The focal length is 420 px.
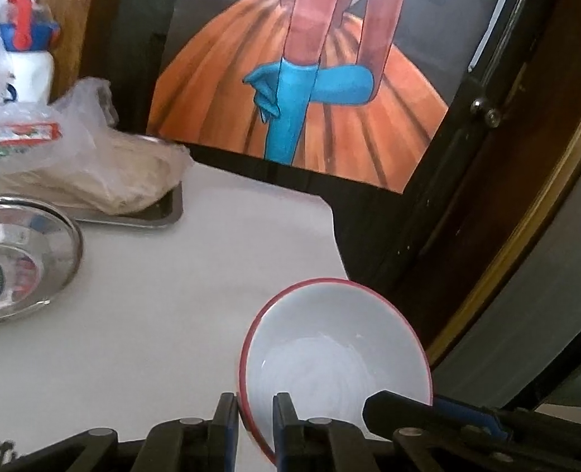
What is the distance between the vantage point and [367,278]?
3.849ft

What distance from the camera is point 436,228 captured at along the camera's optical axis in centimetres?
107.4

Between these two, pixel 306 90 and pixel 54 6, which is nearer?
pixel 54 6

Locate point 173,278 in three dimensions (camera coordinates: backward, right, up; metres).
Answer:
(-0.374, -0.108, -0.038)

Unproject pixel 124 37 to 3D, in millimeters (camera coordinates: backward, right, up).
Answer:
(-670, -294, 382)

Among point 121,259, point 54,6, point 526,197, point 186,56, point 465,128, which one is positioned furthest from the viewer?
point 465,128

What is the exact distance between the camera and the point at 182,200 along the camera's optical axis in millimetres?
457

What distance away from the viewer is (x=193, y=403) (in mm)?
275

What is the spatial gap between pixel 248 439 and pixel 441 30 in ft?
2.79

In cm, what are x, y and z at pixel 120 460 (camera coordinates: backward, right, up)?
(-8.1, -4.0, -5.1)

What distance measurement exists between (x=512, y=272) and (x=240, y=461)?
2.623 feet

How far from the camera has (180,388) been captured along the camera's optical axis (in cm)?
28.1

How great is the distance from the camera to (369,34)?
756mm

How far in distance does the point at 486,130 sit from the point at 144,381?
0.94 metres

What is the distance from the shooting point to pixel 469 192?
3.190 ft

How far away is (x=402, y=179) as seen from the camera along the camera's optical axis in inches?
38.93

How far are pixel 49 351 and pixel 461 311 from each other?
89.0 cm

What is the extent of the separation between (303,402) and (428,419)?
5.2 cm

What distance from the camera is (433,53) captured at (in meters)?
0.80

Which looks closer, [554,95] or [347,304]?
[347,304]

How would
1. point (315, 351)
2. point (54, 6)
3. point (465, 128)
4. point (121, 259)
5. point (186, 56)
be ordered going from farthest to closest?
point (465, 128) → point (186, 56) → point (54, 6) → point (121, 259) → point (315, 351)

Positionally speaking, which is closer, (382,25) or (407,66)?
(382,25)

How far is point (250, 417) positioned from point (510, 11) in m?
1.00
